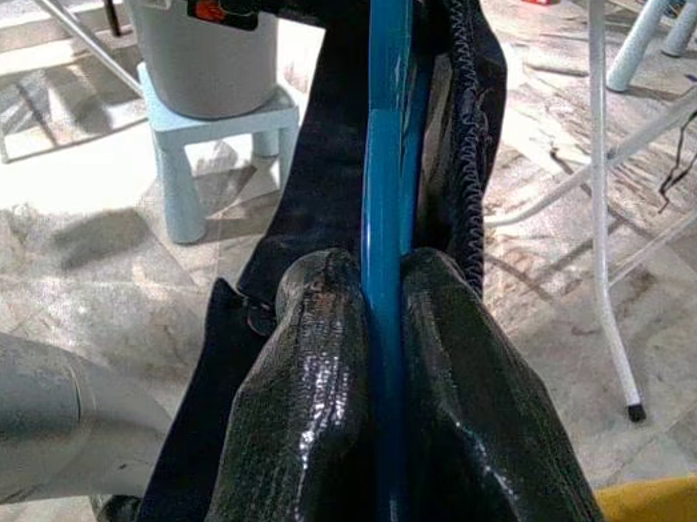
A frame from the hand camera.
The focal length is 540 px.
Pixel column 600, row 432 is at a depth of 36.7 inches.
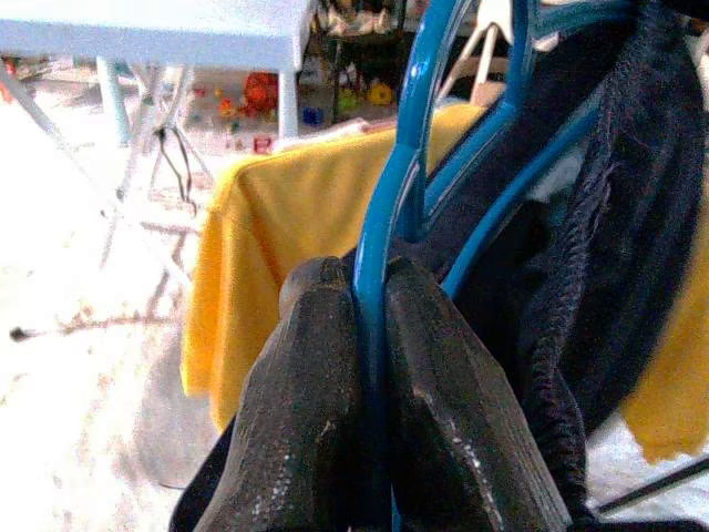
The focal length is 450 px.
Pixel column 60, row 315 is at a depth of 44.1 inches.
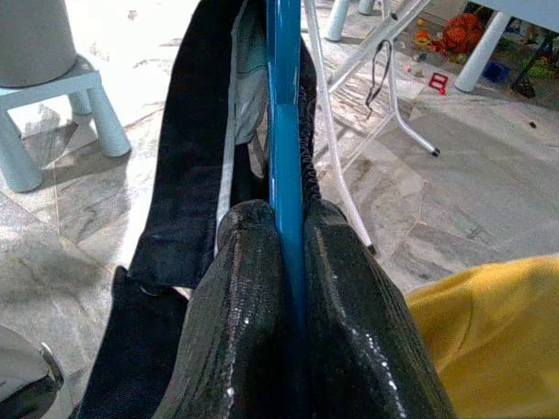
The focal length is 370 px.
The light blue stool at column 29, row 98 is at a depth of 35.4 inches.
